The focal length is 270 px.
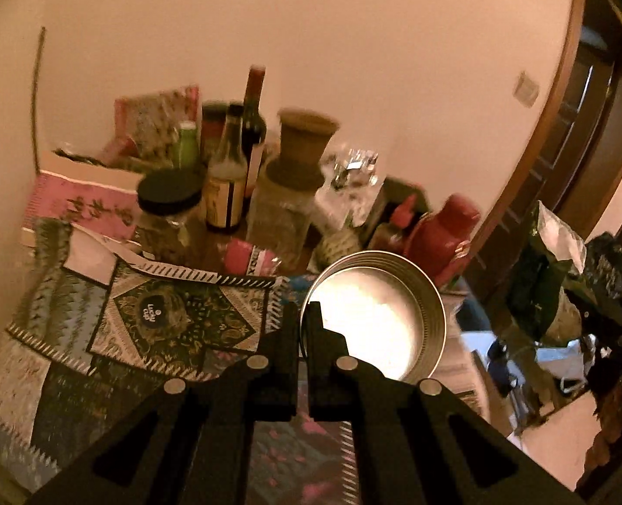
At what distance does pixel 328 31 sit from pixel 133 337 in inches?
25.72

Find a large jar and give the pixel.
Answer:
[290,205]

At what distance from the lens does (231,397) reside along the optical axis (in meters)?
0.07

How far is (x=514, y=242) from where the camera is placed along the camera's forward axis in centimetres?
133.8

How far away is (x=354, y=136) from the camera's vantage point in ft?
1.95

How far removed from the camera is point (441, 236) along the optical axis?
38.2 centimetres

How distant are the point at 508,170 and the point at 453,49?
0.42 metres

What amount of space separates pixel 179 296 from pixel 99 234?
0.508 ft

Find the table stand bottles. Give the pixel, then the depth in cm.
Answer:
[227,179], 39.9 cm

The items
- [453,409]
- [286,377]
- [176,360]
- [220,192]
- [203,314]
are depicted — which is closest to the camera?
[453,409]

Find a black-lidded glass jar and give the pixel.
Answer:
[168,219]

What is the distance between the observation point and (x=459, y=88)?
49.0cm

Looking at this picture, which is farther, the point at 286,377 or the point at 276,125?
the point at 276,125

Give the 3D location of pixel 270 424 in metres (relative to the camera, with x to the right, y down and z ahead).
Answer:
(-0.045, 0.199, 0.261)

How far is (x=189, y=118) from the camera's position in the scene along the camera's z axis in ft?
1.67

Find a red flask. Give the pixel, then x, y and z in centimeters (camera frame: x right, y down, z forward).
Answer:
(446, 232), at (21.1, -2.9, 37.8)

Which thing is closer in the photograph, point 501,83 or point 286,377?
point 286,377

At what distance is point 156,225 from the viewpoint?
30.3 cm

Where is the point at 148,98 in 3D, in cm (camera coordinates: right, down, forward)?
(-38.8, -36.7, 47.6)

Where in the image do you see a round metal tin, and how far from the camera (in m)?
(384, 310), 0.149 m

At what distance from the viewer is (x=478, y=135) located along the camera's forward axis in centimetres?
57.4

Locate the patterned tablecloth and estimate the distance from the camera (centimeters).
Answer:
[163, 323], 31.0 centimeters

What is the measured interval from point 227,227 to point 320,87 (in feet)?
1.21
